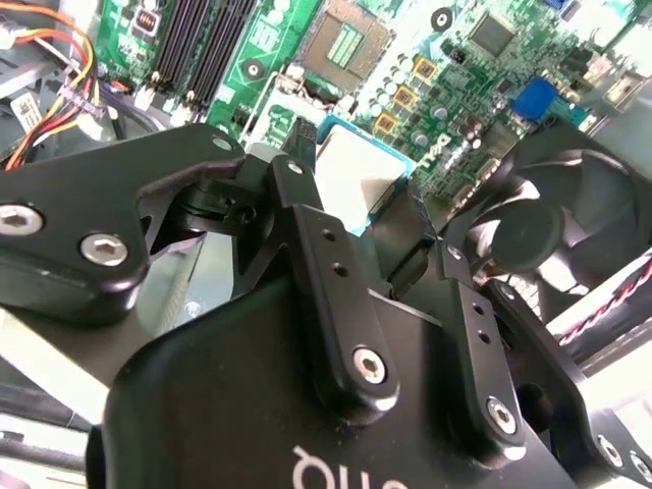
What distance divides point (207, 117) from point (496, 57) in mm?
171

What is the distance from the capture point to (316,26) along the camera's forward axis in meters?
0.21

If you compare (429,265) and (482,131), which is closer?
(429,265)

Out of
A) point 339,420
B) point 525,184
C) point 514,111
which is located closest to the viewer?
point 339,420

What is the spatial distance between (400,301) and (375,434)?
65 millimetres

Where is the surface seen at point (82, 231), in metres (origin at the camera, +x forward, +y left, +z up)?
(0.065, 0.039, 0.002)

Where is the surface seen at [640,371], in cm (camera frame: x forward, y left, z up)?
(14.3, -11.4, -4.6)

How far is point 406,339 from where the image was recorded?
0.285 ft

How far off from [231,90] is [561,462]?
8.92 inches

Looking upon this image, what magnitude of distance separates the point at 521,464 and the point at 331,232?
2.33 inches

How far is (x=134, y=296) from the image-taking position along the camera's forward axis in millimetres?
67

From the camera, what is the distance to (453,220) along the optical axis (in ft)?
0.75

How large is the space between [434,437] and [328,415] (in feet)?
0.07

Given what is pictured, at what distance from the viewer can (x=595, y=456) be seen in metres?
0.08

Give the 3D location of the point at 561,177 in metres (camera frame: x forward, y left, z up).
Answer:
(0.182, -0.108, 0.030)

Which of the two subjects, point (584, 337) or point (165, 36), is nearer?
point (584, 337)

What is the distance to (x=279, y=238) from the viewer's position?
0.09 metres

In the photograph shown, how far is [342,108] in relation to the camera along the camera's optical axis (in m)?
0.24

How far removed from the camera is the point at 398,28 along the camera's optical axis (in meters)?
0.22

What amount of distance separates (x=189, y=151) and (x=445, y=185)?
8.41 inches

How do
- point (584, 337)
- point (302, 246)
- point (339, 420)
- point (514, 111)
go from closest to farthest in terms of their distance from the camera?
point (339, 420)
point (302, 246)
point (584, 337)
point (514, 111)

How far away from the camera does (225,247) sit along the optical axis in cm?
20.0
